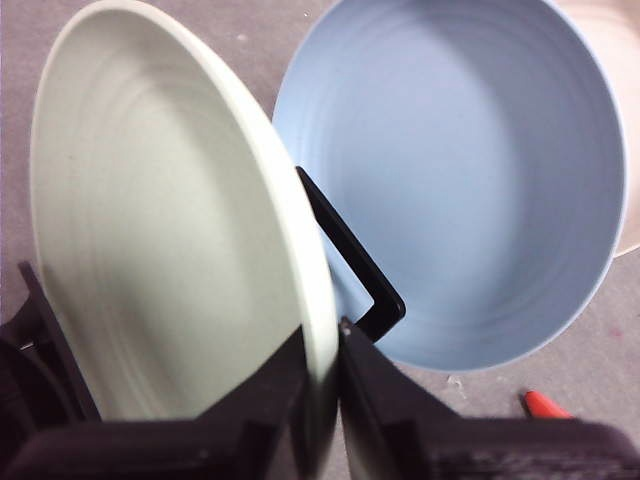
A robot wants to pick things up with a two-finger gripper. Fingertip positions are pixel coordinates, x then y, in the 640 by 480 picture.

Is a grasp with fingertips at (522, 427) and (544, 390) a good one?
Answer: Yes

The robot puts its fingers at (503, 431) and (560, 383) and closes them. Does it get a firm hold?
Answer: Yes

